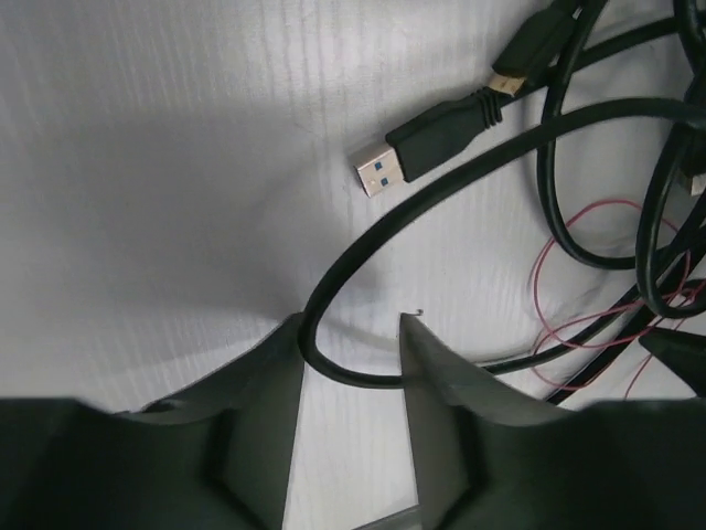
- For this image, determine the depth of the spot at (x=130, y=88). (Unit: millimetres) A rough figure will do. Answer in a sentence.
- The camera is separated from the spot at (x=130, y=88) by 110 millimeters.
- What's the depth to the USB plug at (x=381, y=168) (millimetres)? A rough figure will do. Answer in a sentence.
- Relative to the camera, the USB plug at (x=381, y=168) sits at a depth of 135 millimeters.
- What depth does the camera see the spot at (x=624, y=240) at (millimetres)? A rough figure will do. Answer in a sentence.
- The spot at (x=624, y=240) is at a depth of 190 millimeters.
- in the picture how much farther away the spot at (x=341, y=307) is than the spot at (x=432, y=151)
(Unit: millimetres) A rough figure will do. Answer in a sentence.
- The depth of the spot at (x=341, y=307) exceeds that of the spot at (x=432, y=151) by 28 millimeters.
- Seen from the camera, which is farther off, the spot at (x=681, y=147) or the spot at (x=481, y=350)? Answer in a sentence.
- Given the spot at (x=681, y=147) and the spot at (x=481, y=350), the farther one from the lens is the spot at (x=481, y=350).
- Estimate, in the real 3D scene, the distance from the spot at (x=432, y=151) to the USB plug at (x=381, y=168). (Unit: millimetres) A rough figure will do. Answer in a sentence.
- A straight line from the spot at (x=432, y=151) to the USB plug at (x=381, y=168) would be 17 millimeters long.
